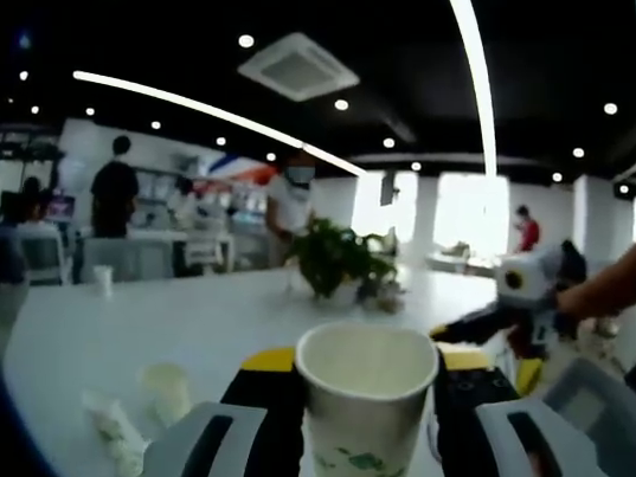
- If you measured from the camera, how much farther would the surface at <403, 237> be than the potted plant at <334, 260>?
- I'd say 4.46 m.
- Give me the depth of the surface at <173, 180>.
- Depth: 4.27 m.
- What's the camera's distance to the surface at <338, 256>?
- That's 0.75 m.
- Give the 3D distance separating the surface at <484, 165> and the potted plant at <334, 260>.
- It's about 5.11 m.
